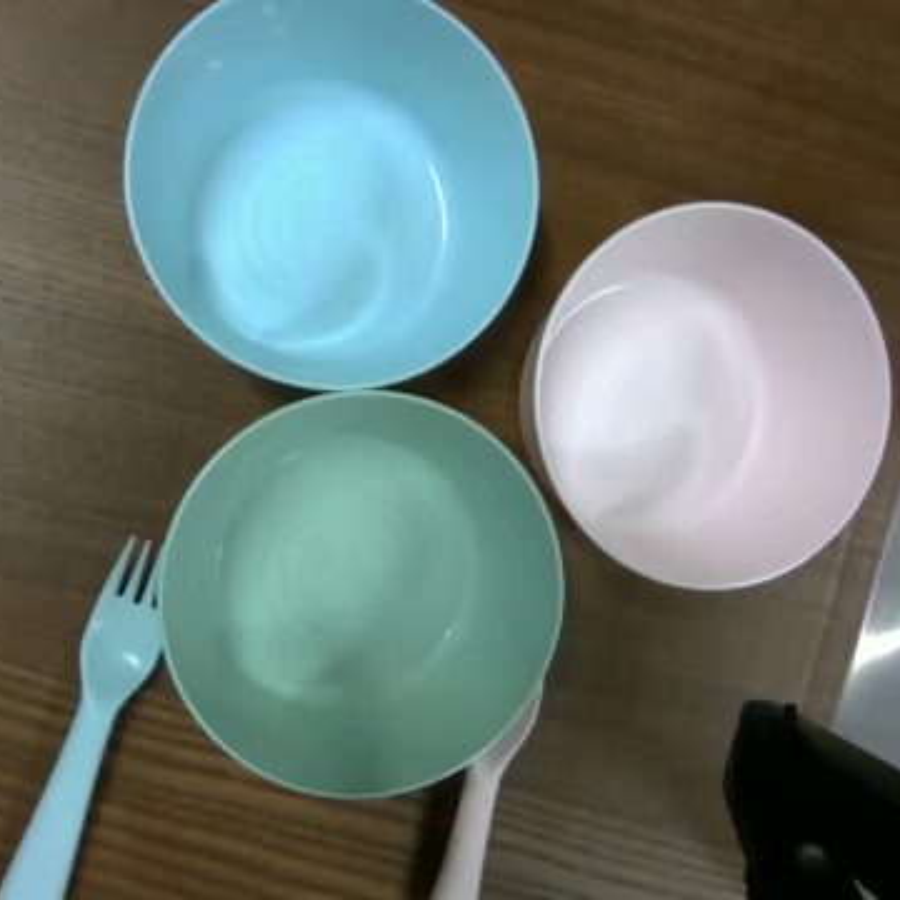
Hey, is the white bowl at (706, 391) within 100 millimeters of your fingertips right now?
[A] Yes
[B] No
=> [B]
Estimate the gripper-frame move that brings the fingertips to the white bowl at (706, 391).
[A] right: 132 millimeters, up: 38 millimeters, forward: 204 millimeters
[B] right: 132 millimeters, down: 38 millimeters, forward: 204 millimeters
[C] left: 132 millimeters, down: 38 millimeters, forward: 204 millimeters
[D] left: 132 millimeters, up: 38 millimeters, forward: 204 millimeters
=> [B]
